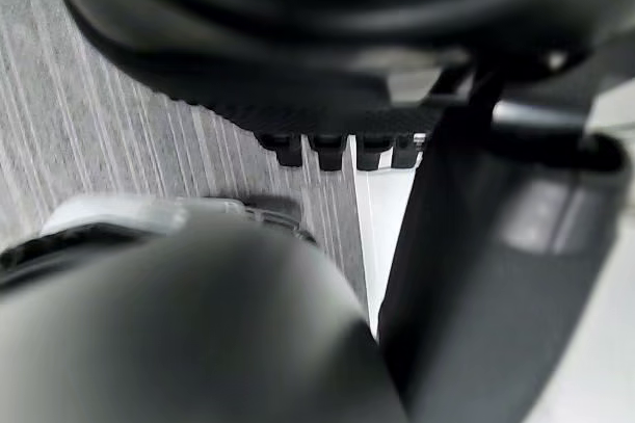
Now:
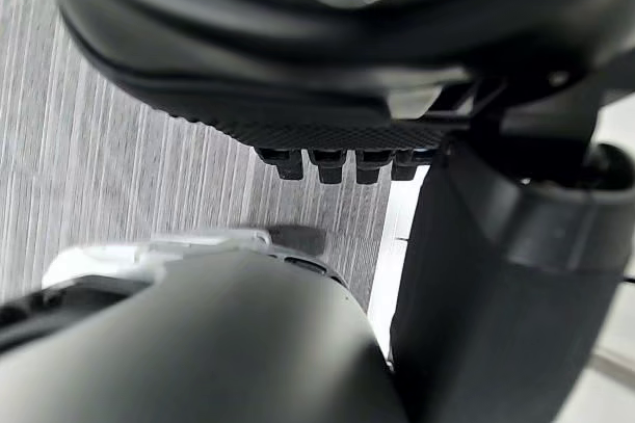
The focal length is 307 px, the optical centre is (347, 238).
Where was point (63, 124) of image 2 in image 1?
out of view
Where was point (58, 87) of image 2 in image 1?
out of view
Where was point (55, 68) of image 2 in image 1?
out of view
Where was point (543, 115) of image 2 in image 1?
moved
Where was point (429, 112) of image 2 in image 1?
on the gripper
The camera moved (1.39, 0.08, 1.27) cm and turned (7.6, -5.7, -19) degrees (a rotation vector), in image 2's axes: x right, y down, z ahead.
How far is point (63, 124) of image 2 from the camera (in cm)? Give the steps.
Match in image 1: out of view, so can't triangulate
Depth: about 56.7 cm
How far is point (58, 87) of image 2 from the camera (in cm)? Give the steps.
Match in image 1: out of view, so can't triangulate
Depth: about 56.1 cm
